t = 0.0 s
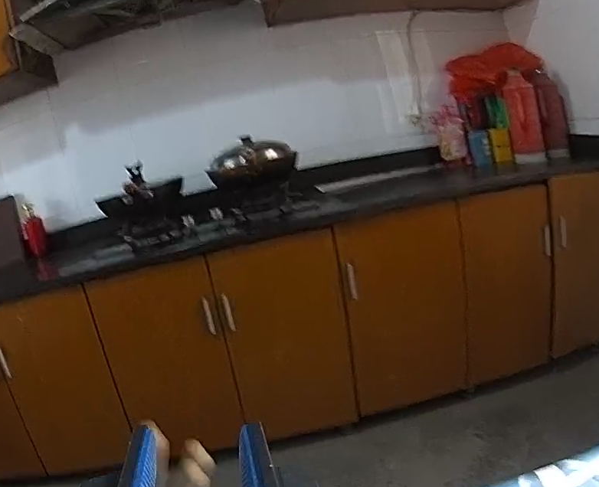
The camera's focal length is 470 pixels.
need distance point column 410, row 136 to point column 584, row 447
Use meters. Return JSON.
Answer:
{"result_m": 1.33}
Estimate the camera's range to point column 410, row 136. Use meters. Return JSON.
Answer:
{"result_m": 1.91}
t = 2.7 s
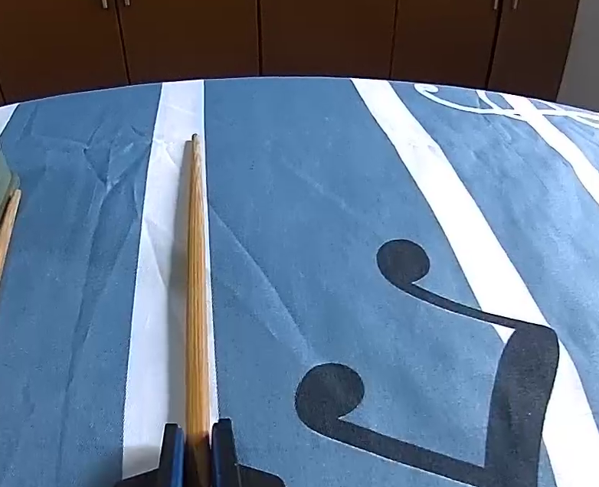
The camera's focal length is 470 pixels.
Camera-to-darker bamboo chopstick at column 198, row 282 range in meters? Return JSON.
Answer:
{"result_m": 0.16}
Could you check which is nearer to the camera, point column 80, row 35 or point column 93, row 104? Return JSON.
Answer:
{"result": "point column 93, row 104"}
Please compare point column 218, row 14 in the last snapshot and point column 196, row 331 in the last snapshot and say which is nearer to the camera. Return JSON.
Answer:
{"result": "point column 196, row 331 in the last snapshot"}
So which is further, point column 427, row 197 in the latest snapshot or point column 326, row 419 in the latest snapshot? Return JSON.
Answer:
{"result": "point column 427, row 197 in the latest snapshot"}
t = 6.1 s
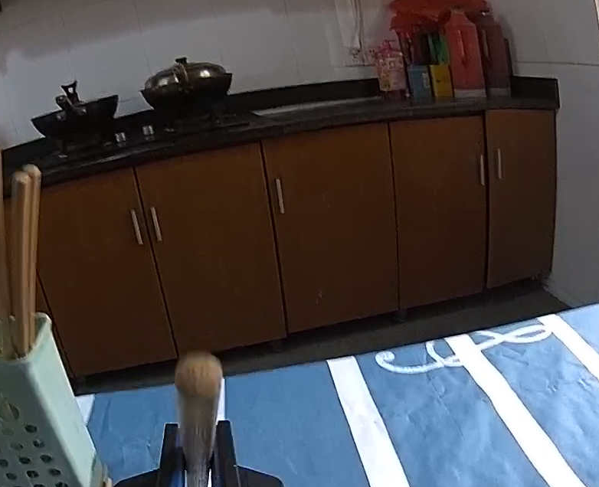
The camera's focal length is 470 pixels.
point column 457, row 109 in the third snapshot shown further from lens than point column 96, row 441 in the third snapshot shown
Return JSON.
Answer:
{"result": true}
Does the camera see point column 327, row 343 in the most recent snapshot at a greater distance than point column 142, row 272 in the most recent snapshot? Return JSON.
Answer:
{"result": true}
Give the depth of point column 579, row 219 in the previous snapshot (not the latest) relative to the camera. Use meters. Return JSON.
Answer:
{"result_m": 0.23}
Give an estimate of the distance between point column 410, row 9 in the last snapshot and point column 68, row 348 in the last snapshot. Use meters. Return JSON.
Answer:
{"result_m": 1.84}
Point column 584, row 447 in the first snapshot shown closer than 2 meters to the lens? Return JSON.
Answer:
{"result": true}
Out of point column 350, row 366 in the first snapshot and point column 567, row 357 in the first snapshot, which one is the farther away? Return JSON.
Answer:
{"result": "point column 567, row 357 in the first snapshot"}
